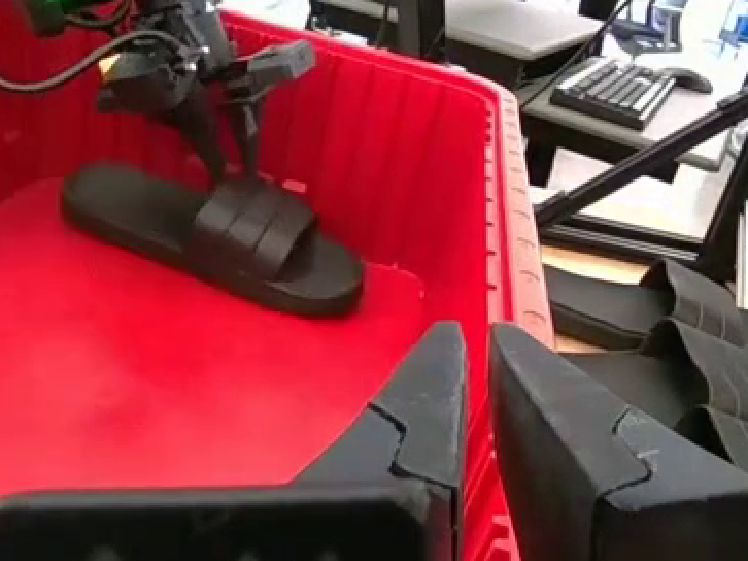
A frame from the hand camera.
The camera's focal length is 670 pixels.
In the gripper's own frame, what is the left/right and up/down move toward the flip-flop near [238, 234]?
Left: 14.0 centimeters and down: 11.4 centimeters.

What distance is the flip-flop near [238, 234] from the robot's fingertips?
About 40.0 centimeters.

